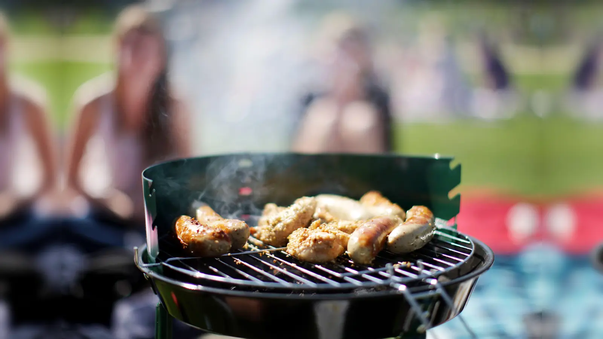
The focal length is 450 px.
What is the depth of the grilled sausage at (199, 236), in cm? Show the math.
Edge pixels: (174, 226), (231, 248)
Physical span ≈ 30.5 cm
Span in the image = √((231 - 174)² + (248 - 226)²) = 61 px
Distance = focal length · physical span / span in the image = 450 · 30.5 / 61 = 225.0 cm
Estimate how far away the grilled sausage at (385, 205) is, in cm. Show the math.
Edge pixels: (364, 194), (404, 220)
Physical span ≈ 30.2 cm
Span in the image = √((404 - 364)² + (220 - 194)²) = 48 px
Distance = focal length · physical span / span in the image = 450 · 30.2 / 48 = 283.1 cm
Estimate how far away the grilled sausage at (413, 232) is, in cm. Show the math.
Edge pixels: (427, 207), (392, 252)
Physical span ≈ 30.1 cm
Span in the image = √((427 - 392)² + (252 - 207)²) = 57 px
Distance = focal length · physical span / span in the image = 450 · 30.1 / 57 = 237.6 cm
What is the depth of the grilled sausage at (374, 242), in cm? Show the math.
Edge pixels: (392, 215), (354, 262)
Physical span ≈ 29.6 cm
Span in the image = √((392 - 354)² + (262 - 215)²) = 60 px
Distance = focal length · physical span / span in the image = 450 · 29.6 / 60 = 222.0 cm
